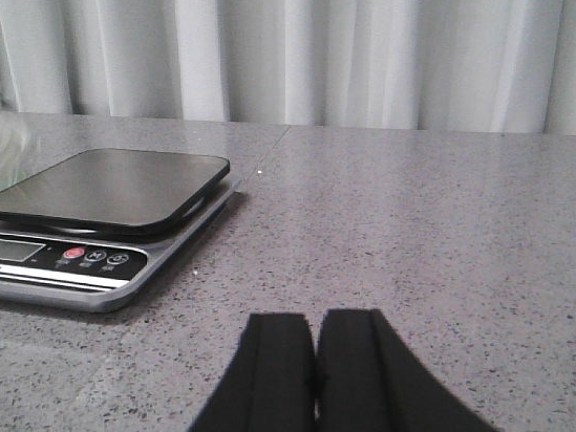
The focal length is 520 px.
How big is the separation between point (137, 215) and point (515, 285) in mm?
248

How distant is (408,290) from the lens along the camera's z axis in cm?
32.3

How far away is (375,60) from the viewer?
2.251ft

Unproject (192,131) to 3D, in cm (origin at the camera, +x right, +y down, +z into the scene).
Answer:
(-12.6, -11.2, 68.6)

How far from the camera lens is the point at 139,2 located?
0.717 metres

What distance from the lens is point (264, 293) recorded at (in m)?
0.321

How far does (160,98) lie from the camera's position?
776mm

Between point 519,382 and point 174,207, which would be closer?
point 519,382

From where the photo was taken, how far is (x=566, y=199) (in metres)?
0.461

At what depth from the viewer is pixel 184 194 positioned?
0.374 metres

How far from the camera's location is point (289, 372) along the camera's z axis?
8.5cm

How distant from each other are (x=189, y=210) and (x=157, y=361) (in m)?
0.126

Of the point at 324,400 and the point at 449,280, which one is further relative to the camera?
the point at 449,280

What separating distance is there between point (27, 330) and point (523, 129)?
0.626m

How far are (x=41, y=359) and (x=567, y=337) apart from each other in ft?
0.908

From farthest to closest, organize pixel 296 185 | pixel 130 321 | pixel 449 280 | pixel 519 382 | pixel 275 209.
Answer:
pixel 296 185 > pixel 275 209 > pixel 449 280 > pixel 130 321 > pixel 519 382

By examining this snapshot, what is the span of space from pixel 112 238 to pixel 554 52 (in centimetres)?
58.7

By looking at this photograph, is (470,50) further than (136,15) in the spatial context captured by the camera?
No

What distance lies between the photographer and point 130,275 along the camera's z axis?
0.980 feet

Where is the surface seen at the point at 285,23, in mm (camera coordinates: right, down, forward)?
(-3, -250, 672)

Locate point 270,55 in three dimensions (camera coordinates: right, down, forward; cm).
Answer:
(-2.5, -22.4, 71.9)

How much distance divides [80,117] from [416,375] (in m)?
0.764

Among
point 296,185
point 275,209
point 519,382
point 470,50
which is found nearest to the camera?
point 519,382
